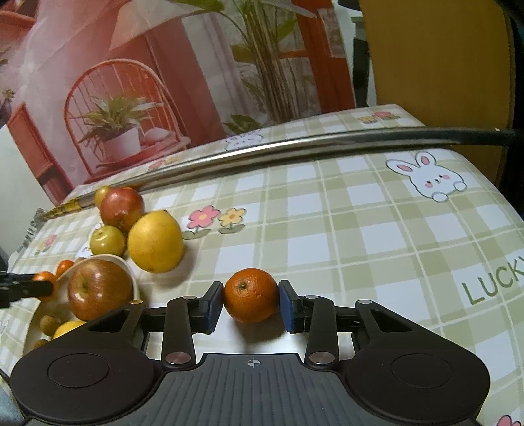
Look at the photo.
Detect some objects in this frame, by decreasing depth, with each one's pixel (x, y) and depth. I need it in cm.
1. yellow round fruit: [102, 192]; 37.2 cm
2. brown red apple: [121, 208]; 28.7 cm
3. metal rod: [352, 142]; 28.3 cm
4. small orange tomato: [65, 264]; 26.4 cm
5. yellow round fruit: [106, 239]; 26.0 cm
6. white bowl: [59, 307]; 23.2 cm
7. yellow round fruit: [155, 244]; 20.8 cm
8. small orange tomato: [48, 276]; 20.6 cm
9. brown red apple: [97, 287]; 16.6 cm

